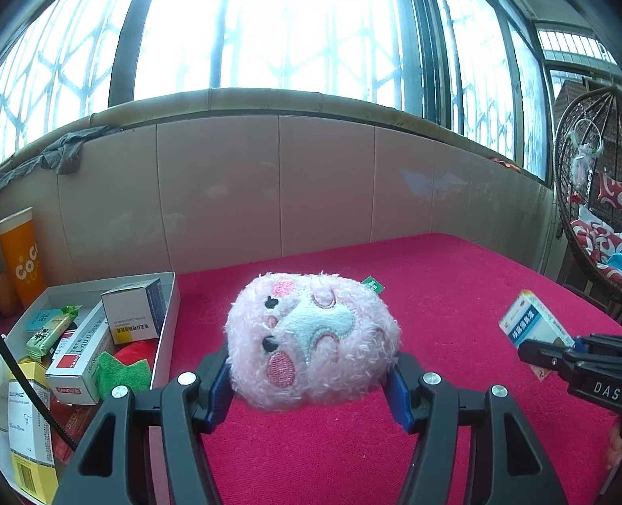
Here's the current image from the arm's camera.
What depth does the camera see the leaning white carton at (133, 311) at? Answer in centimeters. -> 17.5 cm
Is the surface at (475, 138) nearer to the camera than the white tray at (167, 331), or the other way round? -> the white tray at (167, 331)
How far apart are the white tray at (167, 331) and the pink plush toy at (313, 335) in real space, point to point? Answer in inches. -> 7.4 in
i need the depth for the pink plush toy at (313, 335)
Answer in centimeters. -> 7.9 cm
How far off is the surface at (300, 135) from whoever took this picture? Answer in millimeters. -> 383 mm
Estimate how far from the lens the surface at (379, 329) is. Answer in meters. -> 0.082 m
